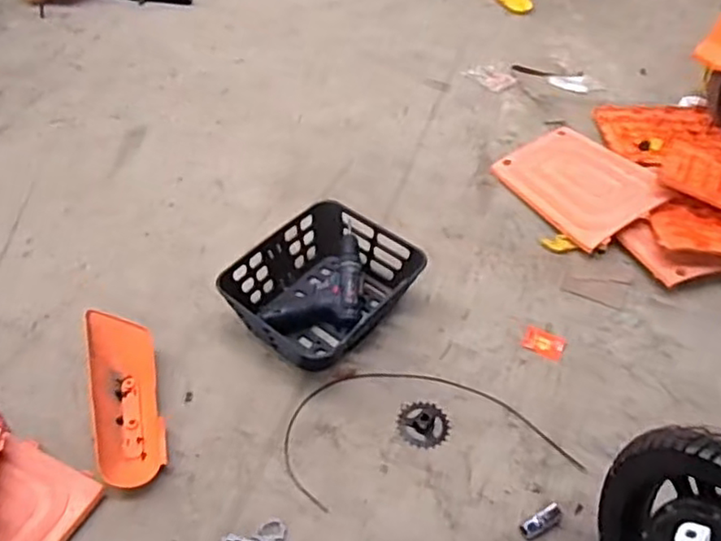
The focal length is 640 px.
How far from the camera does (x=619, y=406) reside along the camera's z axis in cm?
112.8

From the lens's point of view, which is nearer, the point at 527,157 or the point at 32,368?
the point at 32,368

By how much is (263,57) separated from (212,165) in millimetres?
511

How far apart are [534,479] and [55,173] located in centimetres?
123.8

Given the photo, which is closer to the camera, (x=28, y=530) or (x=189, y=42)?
(x=28, y=530)

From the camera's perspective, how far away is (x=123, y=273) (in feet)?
4.184

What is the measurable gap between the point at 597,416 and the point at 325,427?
1.538 feet

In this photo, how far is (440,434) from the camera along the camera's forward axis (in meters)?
1.056

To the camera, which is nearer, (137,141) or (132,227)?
(132,227)

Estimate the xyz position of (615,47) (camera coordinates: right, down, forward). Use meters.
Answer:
(0.736, -0.645, 1.983)

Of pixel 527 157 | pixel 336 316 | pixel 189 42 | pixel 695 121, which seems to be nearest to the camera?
pixel 336 316

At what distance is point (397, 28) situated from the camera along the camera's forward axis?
198.3 centimetres

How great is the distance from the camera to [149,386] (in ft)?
3.510

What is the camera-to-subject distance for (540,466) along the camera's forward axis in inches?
40.73

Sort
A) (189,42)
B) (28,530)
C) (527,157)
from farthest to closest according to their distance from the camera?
(189,42) > (527,157) > (28,530)

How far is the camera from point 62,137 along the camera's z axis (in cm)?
157.7

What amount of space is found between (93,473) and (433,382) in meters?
0.586

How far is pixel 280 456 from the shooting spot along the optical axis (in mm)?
1011

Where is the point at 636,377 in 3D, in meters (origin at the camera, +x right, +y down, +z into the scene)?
(0.487, 0.196, 1.168)

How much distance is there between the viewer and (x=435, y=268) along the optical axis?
4.304 feet

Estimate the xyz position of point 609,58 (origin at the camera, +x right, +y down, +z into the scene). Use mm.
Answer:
(705, -603, 1945)

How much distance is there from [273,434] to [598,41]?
5.211ft

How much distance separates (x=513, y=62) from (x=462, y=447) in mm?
1252
